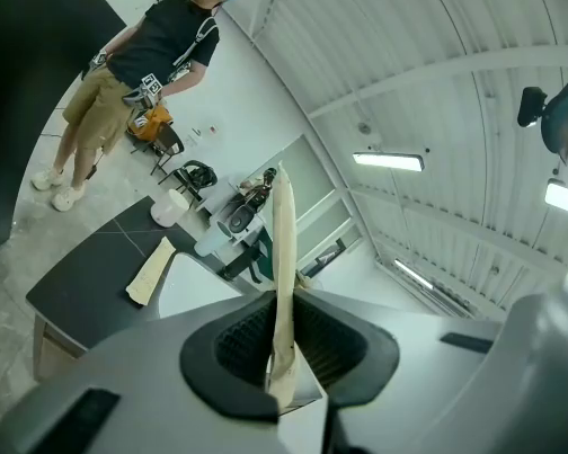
Input: Which is farther out, the spot at pixel (395,125) or the spot at pixel (152,243)?
(A) the spot at pixel (395,125)
(B) the spot at pixel (152,243)
Output: A
Input: Estimate, in the real 3D scene, the distance from the spot at pixel (131,230) to the spot at pixel (212,154).
(A) 173.4 centimetres
(B) 281.2 centimetres
Output: B
Input: In the actual world, the spot at pixel (152,243) is how far from the spot at pixel (301,224)?
(A) 361.8 centimetres
(B) 578.1 centimetres
Output: A
Input: Tell me which of the spot at pixel (204,267) and the spot at pixel (212,154) sits nearer to the lens.
(A) the spot at pixel (212,154)
(B) the spot at pixel (204,267)
Output: B
Input: What's the camera depth reading for the spot at pixel (206,288)?
(A) 24.6 centimetres
(B) 6.8 centimetres
(C) 46.8 centimetres
(D) 12.9 centimetres
Output: C
Input: Which is more close to camera, the spot at pixel (301,224) or the spot at pixel (131,230)?
(A) the spot at pixel (301,224)
(B) the spot at pixel (131,230)
Output: B
Input: The spot at pixel (206,288) is how far from the spot at pixel (204,267)?
(A) 8.1 centimetres
(B) 4.2 centimetres
Output: A
